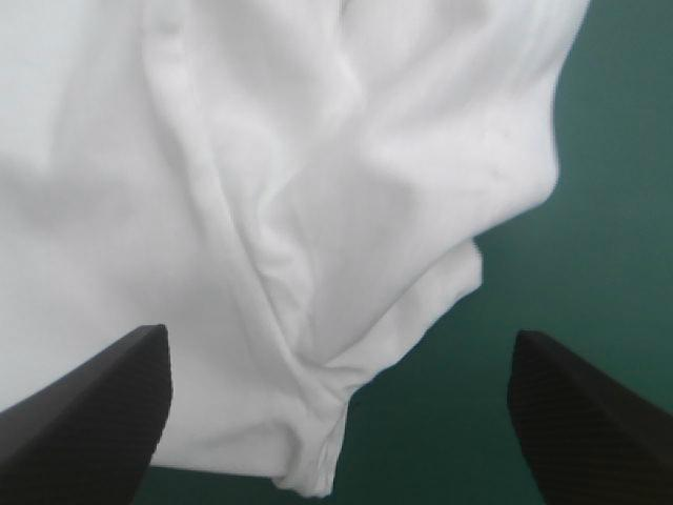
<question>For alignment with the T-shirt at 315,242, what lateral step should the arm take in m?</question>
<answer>left: 0.009</answer>
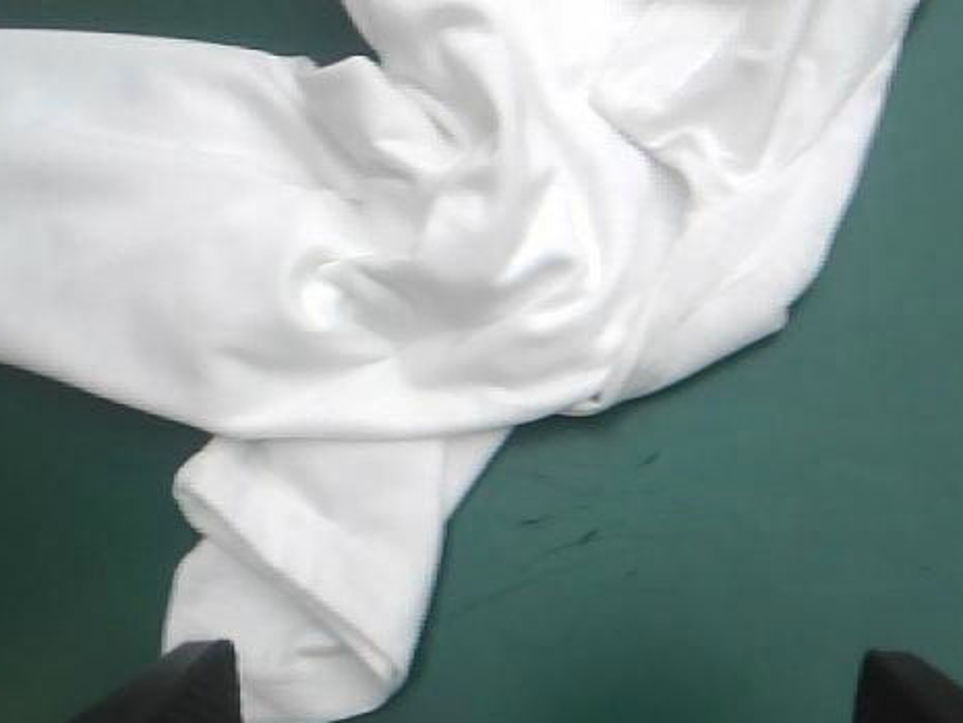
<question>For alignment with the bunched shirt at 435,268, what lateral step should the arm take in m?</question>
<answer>left: 0.035</answer>
